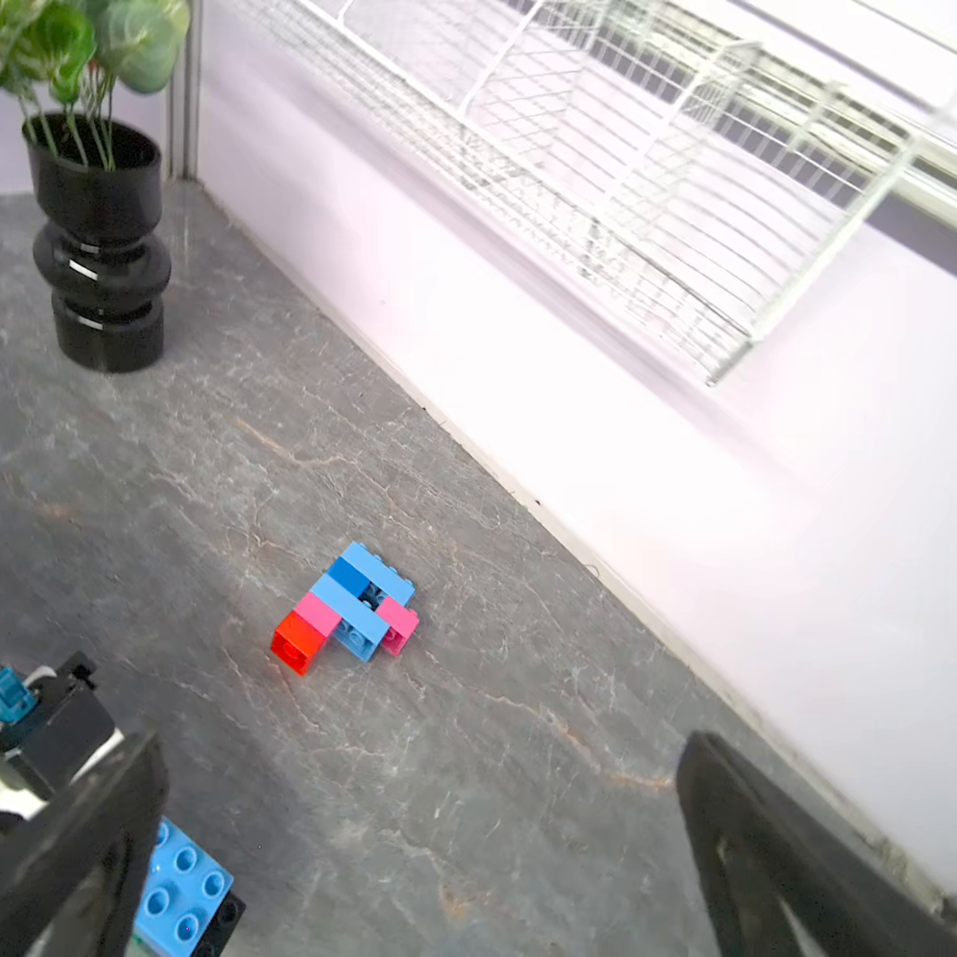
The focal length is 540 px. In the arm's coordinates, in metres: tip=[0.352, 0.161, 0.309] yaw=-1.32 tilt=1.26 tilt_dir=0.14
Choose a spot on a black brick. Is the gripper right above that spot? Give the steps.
Black brick: at (227, 919)
Going straight down, the gripper lands at: (245, 949)
Error right in the image ≈ -0.018 m
Error up in the image ≈ 0.002 m
Image right, in the arm's axes = (cos(yaw), sin(yaw)) = (cos(-1.32), sin(-1.32)) = (0.248, -0.969)
Image up, in the arm's axes = (-sin(yaw), cos(yaw)) = (0.969, 0.248)
Move = error right × image right + error up × image up = -0.018 × (0.248, -0.969) + 0.002 × (0.969, 0.248) = (-0.003, 0.018) m
New position = tip + move = (0.352, 0.161) + (-0.003, 0.018) = (0.349, 0.179) m
Distance to move = √((-0.003)² + 0.018²) = 0.018 m
Lined up (within 0.02 m)? 0.018 < 0.02, so yes
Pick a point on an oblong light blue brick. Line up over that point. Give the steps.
Oblong light blue brick: at (176, 895)
Going straight down, the gripper lands at: (245, 949)
Error right in the image ≈ -0.041 m
Error up in the image ≈ 0.006 m
Image right, in the arm's axes = (cos(yaw), sin(yaw)) = (cos(-1.32), sin(-1.32)) = (0.248, -0.969)
Image up, in the arm's axes = (-sin(yaw), cos(yaw)) = (0.969, 0.248)
Move = error right × image right + error up × image up = -0.041 × (0.248, -0.969) + 0.006 × (0.969, 0.248) = (-0.004, 0.041) m
New position = tip + move = (0.352, 0.161) + (-0.004, 0.041) = (0.348, 0.202) m
Distance to move = √((-0.004)² + 0.041²) = 0.041 m
Lined up to begin with (within 0.02 m)? 0.041 ≥ 0.02, so no
